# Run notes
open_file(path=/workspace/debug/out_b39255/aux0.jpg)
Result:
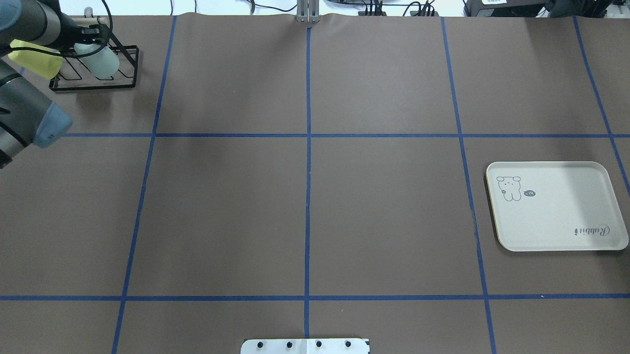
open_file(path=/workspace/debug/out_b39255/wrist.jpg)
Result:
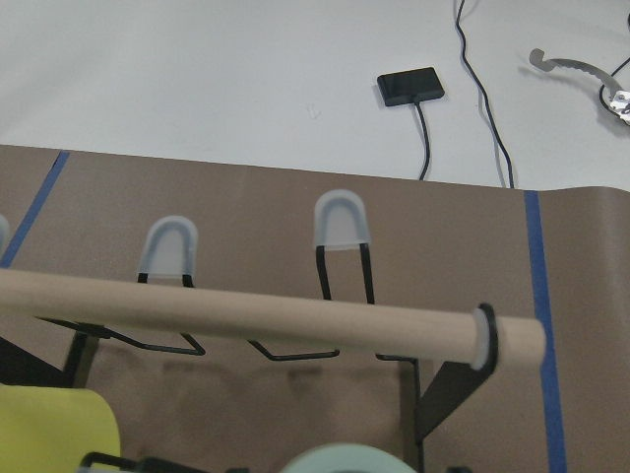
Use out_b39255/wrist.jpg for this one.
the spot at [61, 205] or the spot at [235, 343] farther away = the spot at [61, 205]
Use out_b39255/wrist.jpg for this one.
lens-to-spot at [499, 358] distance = 12.6 centimeters
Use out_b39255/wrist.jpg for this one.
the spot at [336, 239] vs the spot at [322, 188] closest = the spot at [336, 239]
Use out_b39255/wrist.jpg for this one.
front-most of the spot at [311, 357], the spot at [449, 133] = the spot at [311, 357]
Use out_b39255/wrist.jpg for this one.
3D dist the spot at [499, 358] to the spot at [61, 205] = 37.6 centimeters
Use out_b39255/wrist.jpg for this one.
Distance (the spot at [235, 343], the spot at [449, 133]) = 36.3 centimeters
